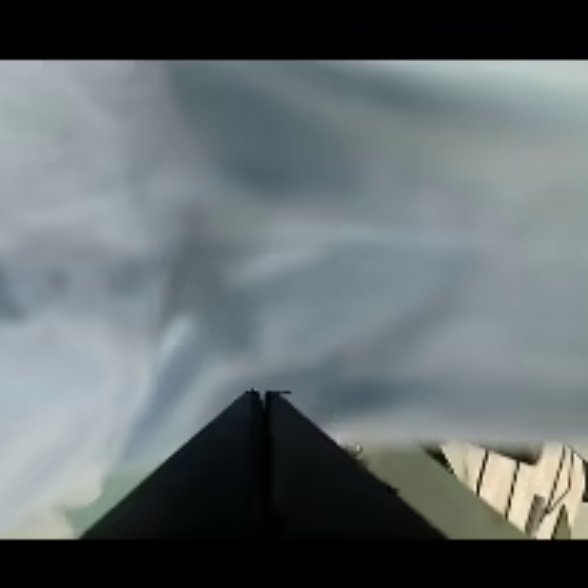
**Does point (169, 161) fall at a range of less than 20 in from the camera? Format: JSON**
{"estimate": true}

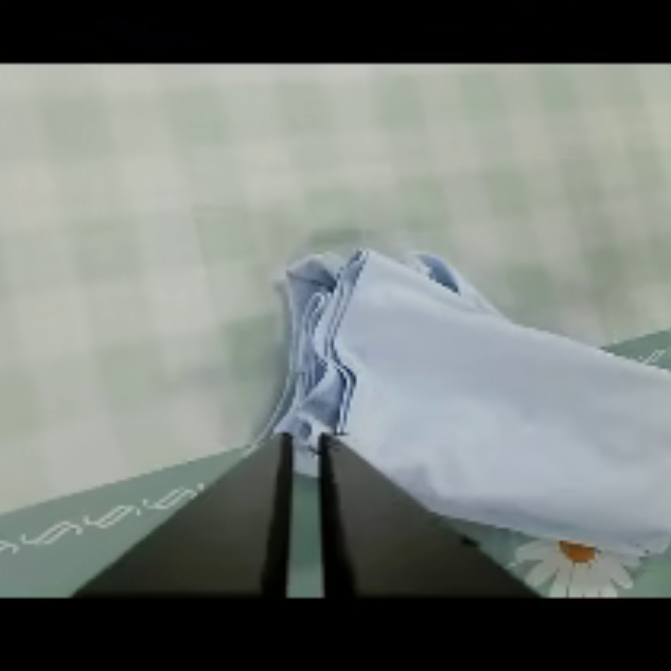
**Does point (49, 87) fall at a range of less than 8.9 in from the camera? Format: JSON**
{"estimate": false}

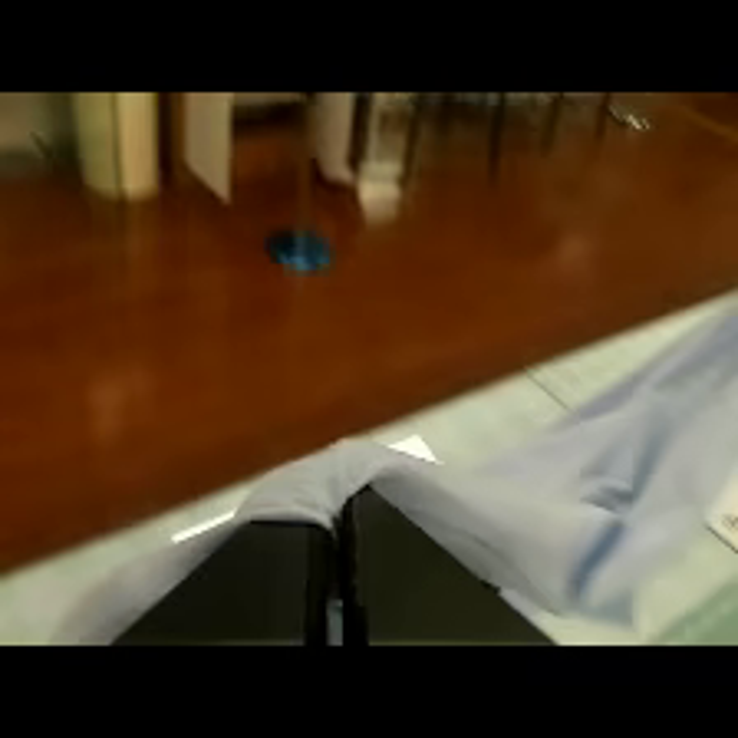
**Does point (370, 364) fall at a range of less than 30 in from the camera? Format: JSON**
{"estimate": false}

